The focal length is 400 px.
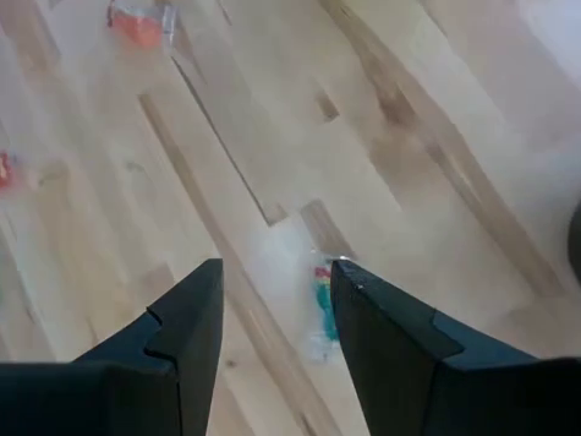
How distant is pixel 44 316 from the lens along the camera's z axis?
1.078ft

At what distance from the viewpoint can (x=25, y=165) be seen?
1.118 feet

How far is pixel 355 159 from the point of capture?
11.49 inches

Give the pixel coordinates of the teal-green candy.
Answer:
(324, 304)

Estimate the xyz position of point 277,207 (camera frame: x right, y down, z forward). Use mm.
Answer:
(-11, -8, 300)

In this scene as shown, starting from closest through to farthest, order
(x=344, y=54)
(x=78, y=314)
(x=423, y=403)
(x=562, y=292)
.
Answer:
(x=423, y=403), (x=562, y=292), (x=344, y=54), (x=78, y=314)

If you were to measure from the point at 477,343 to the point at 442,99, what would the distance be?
250mm

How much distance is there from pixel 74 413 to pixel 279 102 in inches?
11.44

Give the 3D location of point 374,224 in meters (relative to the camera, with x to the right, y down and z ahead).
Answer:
(0.058, 0.005, 0.287)

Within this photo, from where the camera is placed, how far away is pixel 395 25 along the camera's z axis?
29.2 cm

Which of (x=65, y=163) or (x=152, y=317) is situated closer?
(x=152, y=317)

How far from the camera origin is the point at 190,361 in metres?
0.064

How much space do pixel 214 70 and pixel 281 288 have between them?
0.180m

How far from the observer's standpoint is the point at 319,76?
29.9 cm

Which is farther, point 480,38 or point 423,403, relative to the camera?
point 480,38

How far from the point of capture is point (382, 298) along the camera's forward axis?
0.085m

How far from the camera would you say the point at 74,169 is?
331 millimetres
